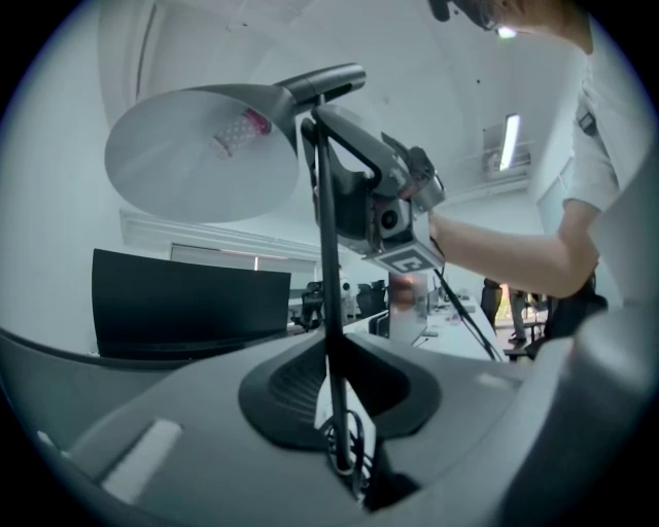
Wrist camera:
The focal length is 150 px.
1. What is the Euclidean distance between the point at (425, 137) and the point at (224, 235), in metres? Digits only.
4.011
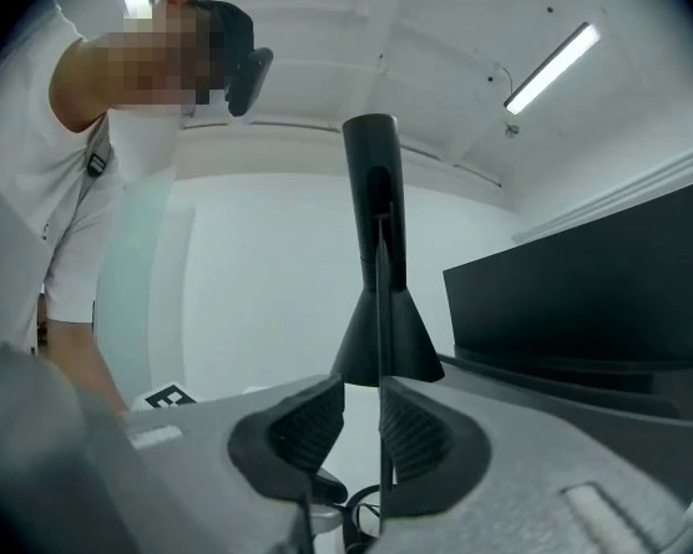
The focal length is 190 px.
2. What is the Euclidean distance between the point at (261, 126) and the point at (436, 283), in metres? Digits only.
2.923
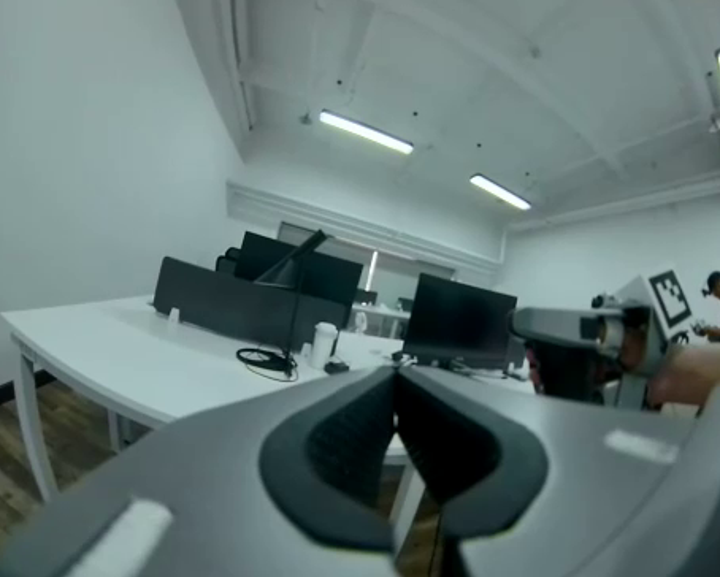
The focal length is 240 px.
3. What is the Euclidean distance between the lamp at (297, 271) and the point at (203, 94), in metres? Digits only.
2.294
